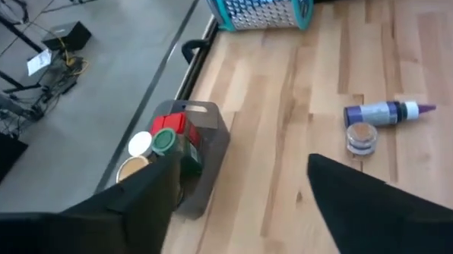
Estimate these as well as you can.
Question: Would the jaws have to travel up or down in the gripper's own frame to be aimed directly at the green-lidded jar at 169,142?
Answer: down

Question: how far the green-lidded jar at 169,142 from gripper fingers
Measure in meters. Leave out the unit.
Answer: 0.288

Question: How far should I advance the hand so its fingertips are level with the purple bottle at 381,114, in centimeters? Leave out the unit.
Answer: 25.2

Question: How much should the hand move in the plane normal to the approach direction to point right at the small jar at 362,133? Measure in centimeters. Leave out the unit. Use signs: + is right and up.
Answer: (+18.1, -7.7)

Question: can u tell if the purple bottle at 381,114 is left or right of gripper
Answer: right

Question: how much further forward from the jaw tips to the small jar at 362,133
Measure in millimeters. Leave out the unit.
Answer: 213

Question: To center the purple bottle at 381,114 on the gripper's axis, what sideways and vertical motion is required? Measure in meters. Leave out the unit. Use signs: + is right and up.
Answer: (+0.228, -0.061)

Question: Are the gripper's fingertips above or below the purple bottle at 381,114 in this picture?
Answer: below

